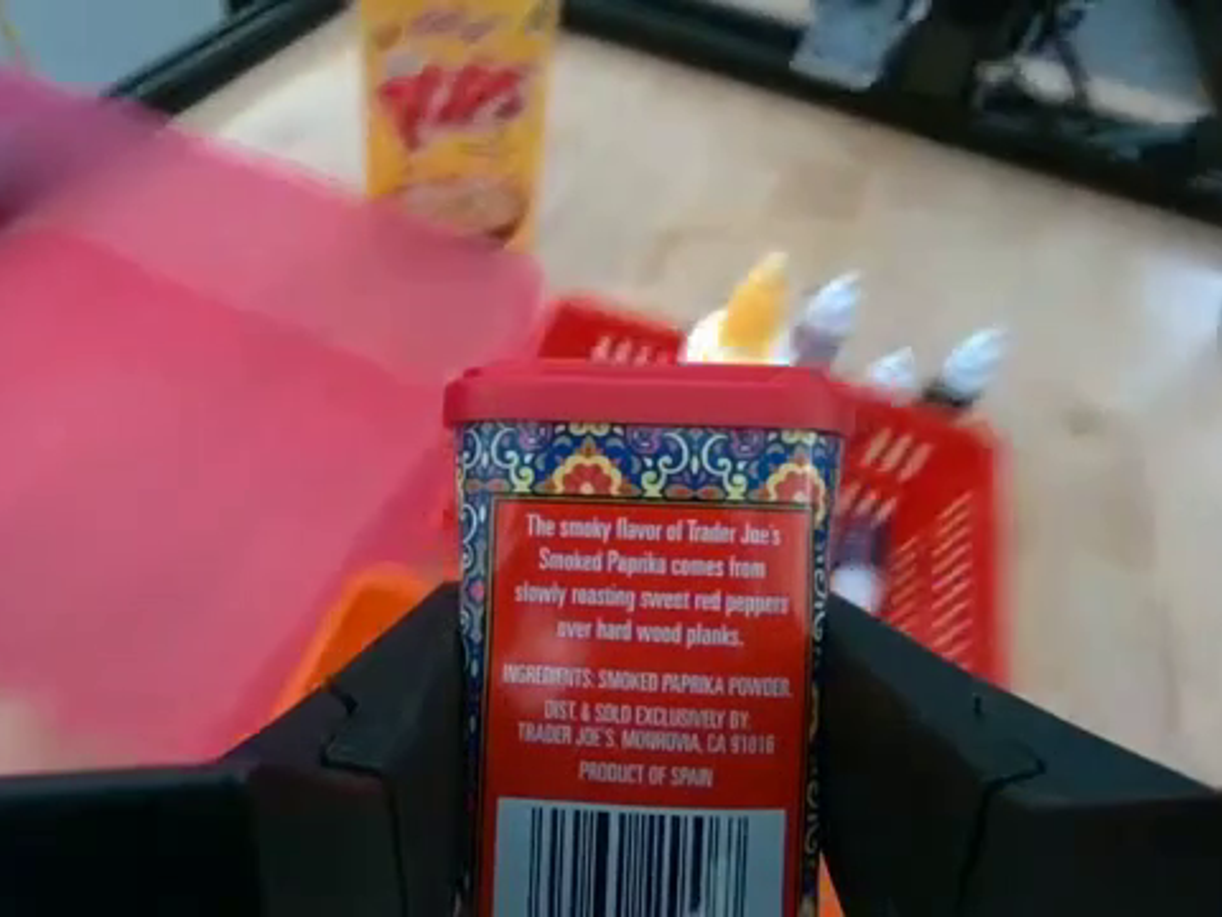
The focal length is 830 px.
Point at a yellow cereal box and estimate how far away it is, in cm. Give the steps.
Location: (456, 105)
Edge pixels: (362, 124), (543, 124)
Span in pixels = 543 - 362 = 181 px
Physical span ≈ 7.2 cm
Depth = focal length × physical span / span in pixels = 830 × 7.2 / 181 = 33.0 cm
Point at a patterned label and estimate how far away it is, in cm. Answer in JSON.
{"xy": [647, 638], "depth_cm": 8.4}
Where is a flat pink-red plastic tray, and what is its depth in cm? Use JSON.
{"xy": [59, 434], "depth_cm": 28.5}
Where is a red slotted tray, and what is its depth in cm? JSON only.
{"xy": [927, 510], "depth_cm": 27.3}
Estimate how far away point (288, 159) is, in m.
0.41
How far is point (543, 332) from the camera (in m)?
0.27
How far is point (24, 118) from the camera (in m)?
0.32
